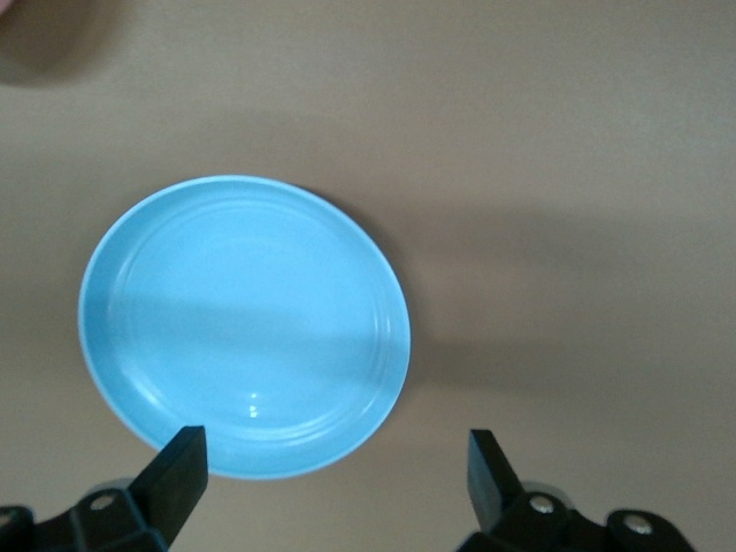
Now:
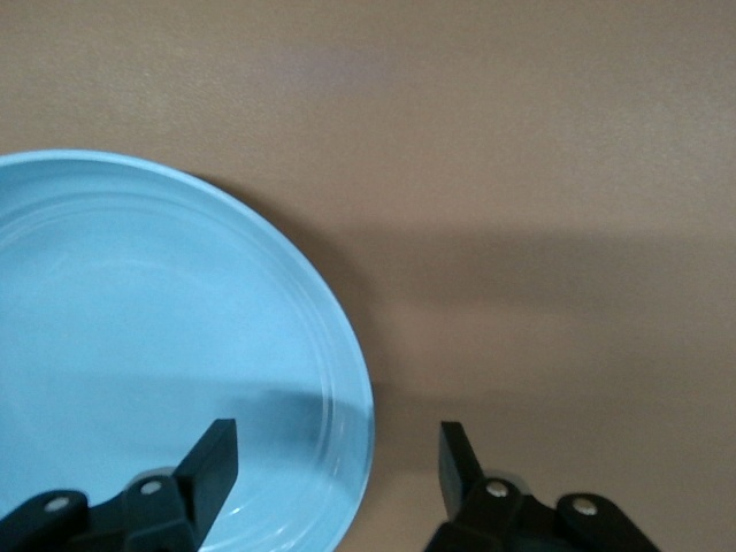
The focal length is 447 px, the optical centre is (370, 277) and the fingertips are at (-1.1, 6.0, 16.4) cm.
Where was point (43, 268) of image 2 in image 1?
[200, 243]
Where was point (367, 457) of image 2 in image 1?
[404, 370]
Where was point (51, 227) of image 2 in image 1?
[208, 217]
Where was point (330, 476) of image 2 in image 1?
[377, 384]
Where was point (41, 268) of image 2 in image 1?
[199, 243]
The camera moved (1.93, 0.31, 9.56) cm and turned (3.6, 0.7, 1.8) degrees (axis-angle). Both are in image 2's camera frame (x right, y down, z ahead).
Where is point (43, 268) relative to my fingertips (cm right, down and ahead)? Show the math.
Match in image 1: (200, 243)
Lens distortion: small
Without the rotation = (200, 243) rotated by (-3.6, -0.7, -1.8) degrees = (194, 277)
Disparity in x = 194 - 43 = 151 px
Pixels from centre = 194 - 370 = -176 px
Depth = (focal length * move right - pixels from centre * move ahead) / disparity = (447 * 1.93 - (-176) * 9.56) / 151 = (862.71 - (-1682.56)) / 151 = 2545.27 / 151 = 16.9 cm
Right of the camera ~ -12.6 cm
Down from the camera ~ -0.4 cm
From the fingertips = (right, down, depth) - fingertips = (-12.6, -0.4, 16.9) - (-1.1, 6.0, 16.4) = (-11.5, -6.4, 0.5) cm
Between the fingers? no
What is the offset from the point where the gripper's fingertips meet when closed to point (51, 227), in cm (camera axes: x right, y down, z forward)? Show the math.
Match in image 1: (208, 217)
Lens distortion: small
Without the rotation = (208, 217) rotated by (-3.6, -0.7, -1.8) degrees = (201, 250)
Disparity in x = 201 - 51 = 150 px
Pixels from centre = 201 - 370 = -169 px
Depth = (focal length * move right - pixels from centre * move ahead) / disparity = (447 * 1.93 - (-169) * 9.56) / 150 = (862.71 - (-1615.64)) / 150 = 2478.35 / 150 = 16.5 cm
Right of the camera ~ -12.0 cm
Down from the camera ~ -1.9 cm
From the fingertips = (right, down, depth) - fingertips = (-12.0, -1.9, 16.5) - (-1.1, 6.0, 16.4) = (-10.9, -7.9, 0.1) cm
Between the fingers? no
